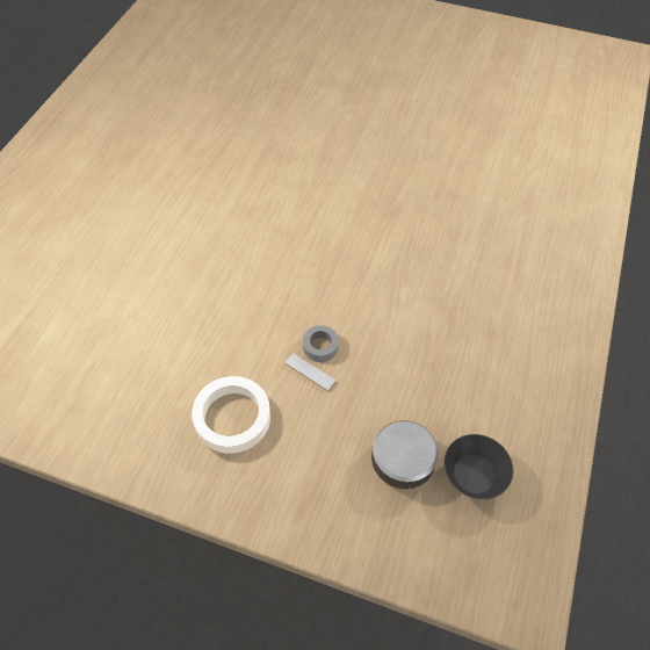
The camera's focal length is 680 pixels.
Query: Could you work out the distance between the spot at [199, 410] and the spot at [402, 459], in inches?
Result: About 10.9 inches.
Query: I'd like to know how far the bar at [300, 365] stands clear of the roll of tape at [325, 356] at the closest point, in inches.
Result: About 0.3 inches.
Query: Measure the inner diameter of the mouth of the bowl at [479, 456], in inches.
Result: About 3.4 inches.
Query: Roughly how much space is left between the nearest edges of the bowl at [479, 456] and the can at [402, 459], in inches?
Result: About 0.3 inches.
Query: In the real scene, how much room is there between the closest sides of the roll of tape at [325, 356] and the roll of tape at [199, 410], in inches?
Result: About 3.5 inches.
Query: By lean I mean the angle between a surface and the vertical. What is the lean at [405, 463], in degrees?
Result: About 90°.
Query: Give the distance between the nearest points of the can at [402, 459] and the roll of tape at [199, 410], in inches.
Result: About 5.7 inches.
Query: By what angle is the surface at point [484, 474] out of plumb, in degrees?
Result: About 90°.
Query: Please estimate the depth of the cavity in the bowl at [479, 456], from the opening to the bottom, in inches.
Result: About 1.1 inches.
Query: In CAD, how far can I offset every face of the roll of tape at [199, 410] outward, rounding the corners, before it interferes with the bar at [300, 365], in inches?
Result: About 2.3 inches.
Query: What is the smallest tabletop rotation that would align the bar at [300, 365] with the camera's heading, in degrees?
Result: About 55°.
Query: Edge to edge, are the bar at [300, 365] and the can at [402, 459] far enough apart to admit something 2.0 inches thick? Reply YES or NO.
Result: YES.
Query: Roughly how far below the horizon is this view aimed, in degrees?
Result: About 56°.
